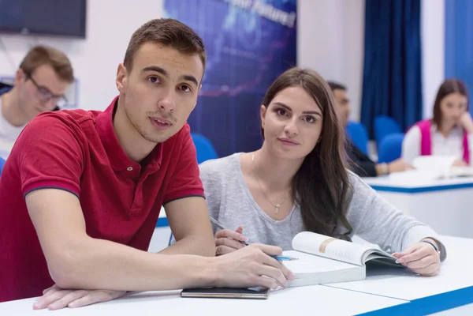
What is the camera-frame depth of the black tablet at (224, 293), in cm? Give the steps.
Edges: (180, 292), (268, 292)
True span parallel to the image plane ≈ 17.9 cm
Span in pixels = 268 − 180 = 88 px
Focal length ≈ 560 px
Distance from the camera = focal length × true span ÷ span in pixels = 560 × 17.9 ÷ 88 = 113.9 cm
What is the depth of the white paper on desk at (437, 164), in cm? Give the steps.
Edges: (412, 164), (453, 164)
True span parallel to the image plane ≈ 25.8 cm
Span in pixels = 453 − 412 = 41 px
Distance from the camera = focal length × true span ÷ span in pixels = 560 × 25.8 ÷ 41 = 352.4 cm
